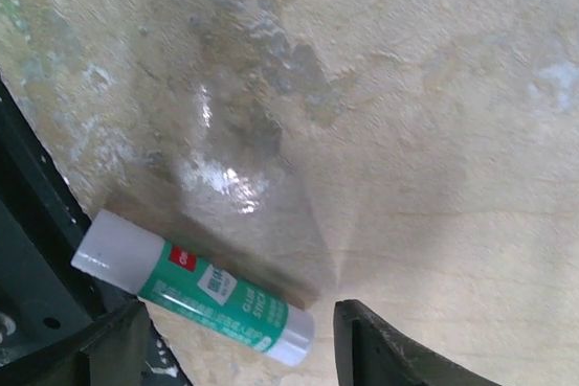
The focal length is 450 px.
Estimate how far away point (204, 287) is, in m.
0.14
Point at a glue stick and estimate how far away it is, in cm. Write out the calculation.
Position in the image: (125, 255)
Edges: (85, 236), (310, 346)
Size in pixels = sqrt((310 - 85)^2 + (346 - 236)^2) = 250 px
Physical size: about 8.0 cm
Depth = focal length * physical size / size in pixels = 450 * 8.0 / 250 = 14.4 cm
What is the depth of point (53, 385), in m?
0.08
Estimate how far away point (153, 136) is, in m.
0.13
